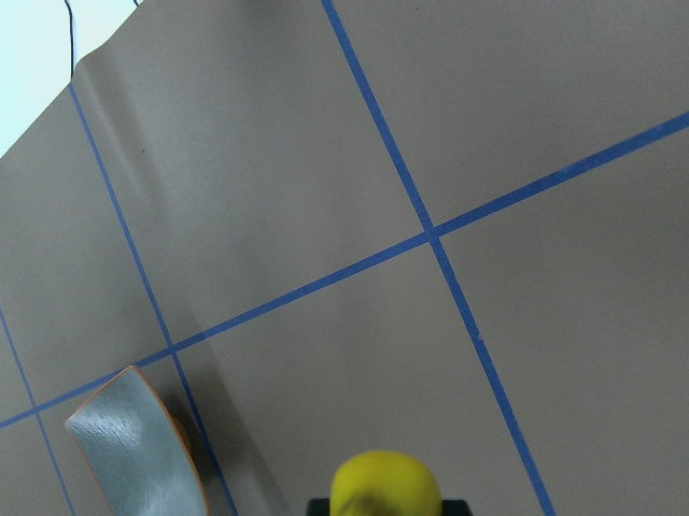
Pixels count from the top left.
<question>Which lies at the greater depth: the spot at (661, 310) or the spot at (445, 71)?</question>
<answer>The spot at (445, 71)</answer>
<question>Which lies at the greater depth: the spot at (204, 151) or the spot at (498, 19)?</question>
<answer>The spot at (204, 151)</answer>
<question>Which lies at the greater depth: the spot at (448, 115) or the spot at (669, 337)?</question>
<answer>The spot at (448, 115)</answer>
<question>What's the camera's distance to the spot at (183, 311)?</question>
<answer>64.1 cm</answer>
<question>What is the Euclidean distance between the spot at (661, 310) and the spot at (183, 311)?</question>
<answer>52.2 cm</answer>
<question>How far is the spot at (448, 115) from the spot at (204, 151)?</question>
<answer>29.7 cm</answer>
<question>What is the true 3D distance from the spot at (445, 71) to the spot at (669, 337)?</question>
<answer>27.8 cm</answer>
